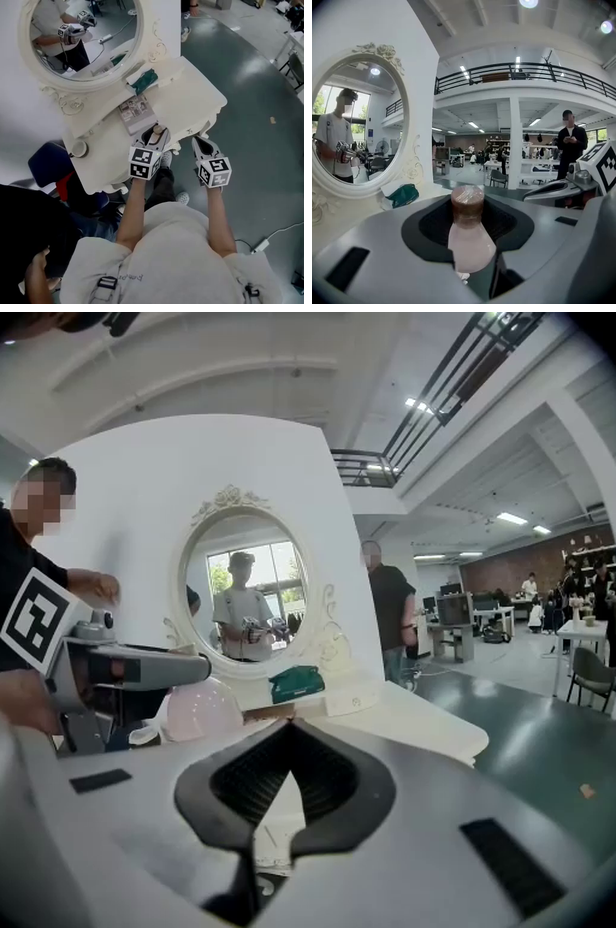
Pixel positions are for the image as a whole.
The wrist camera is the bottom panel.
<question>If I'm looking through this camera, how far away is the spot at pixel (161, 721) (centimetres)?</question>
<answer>It's about 44.7 centimetres away.</answer>
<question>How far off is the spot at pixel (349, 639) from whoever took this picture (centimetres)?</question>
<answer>62.5 centimetres from the camera.</answer>
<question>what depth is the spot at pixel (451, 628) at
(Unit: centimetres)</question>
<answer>Maybe 299.9 centimetres.</answer>
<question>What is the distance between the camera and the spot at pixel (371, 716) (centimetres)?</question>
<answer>Estimated at 45.9 centimetres.</answer>
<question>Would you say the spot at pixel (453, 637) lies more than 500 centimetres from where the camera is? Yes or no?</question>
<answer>No.</answer>
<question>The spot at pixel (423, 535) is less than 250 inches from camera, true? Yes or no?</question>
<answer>Yes.</answer>
